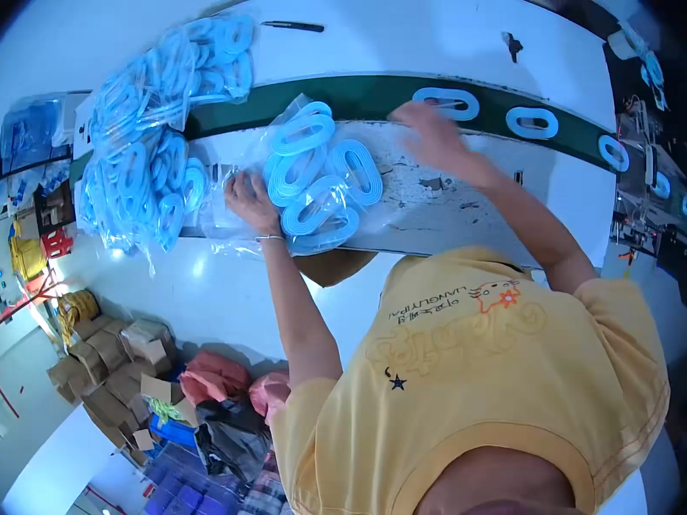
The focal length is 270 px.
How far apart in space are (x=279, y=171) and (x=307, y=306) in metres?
0.241

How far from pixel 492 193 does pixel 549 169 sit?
187mm

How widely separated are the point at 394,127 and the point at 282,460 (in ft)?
1.687

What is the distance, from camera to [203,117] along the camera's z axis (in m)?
0.506

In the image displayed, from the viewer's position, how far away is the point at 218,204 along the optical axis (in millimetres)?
533

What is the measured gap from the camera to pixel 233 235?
509 millimetres

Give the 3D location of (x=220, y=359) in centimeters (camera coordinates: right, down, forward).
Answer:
(-100.0, 82.5, 187.8)

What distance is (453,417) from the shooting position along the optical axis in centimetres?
15.7

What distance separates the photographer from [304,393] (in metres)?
0.285

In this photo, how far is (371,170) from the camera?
437 mm

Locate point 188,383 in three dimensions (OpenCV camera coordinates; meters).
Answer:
(-1.193, 0.953, 1.616)

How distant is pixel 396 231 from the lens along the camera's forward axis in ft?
1.551

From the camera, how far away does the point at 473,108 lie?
0.378 metres

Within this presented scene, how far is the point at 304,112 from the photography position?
416 mm

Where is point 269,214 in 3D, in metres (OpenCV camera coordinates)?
(-0.134, -0.081, 0.470)

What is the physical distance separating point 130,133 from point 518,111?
0.780 meters

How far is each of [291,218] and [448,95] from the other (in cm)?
36.2
